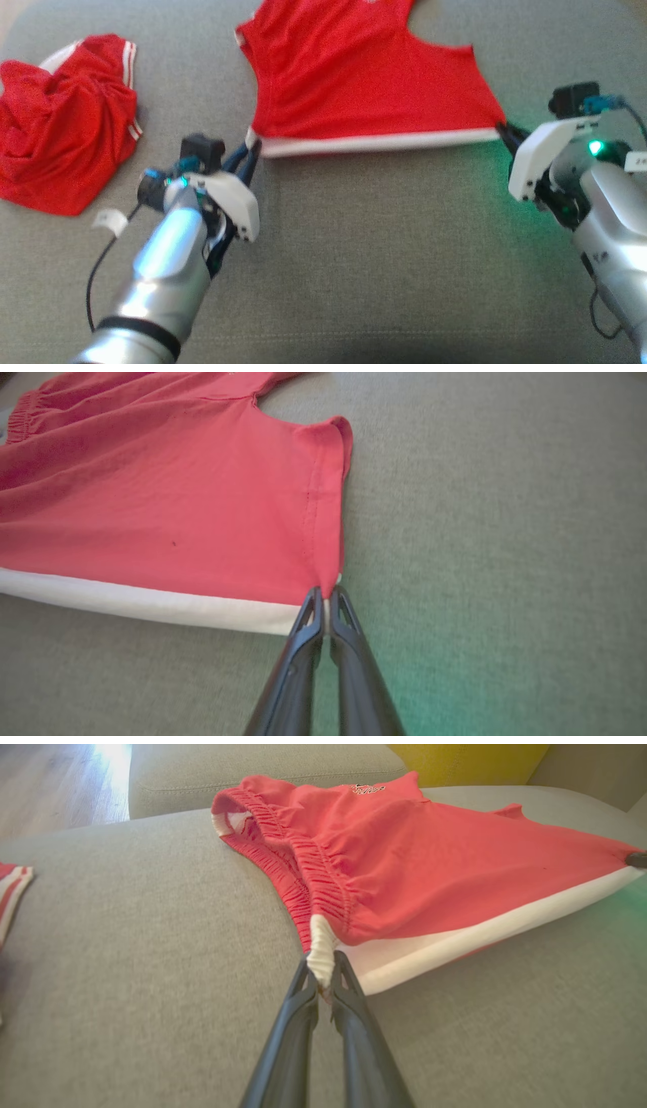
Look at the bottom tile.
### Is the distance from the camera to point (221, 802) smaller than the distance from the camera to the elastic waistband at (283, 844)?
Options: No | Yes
No

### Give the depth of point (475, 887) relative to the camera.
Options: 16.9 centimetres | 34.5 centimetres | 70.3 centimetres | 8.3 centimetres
16.9 centimetres

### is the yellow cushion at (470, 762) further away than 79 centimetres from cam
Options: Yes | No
No

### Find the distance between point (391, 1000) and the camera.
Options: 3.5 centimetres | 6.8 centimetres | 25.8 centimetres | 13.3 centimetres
13.3 centimetres

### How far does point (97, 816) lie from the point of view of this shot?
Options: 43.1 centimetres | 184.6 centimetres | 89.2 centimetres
89.2 centimetres

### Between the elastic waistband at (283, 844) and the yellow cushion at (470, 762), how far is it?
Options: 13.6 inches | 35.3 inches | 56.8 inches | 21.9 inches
21.9 inches

